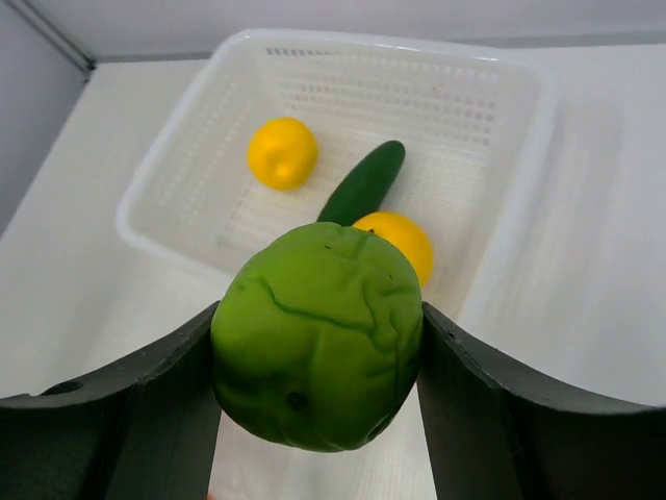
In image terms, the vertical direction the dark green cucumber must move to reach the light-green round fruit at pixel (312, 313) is down.
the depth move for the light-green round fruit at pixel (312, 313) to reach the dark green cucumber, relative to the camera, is farther
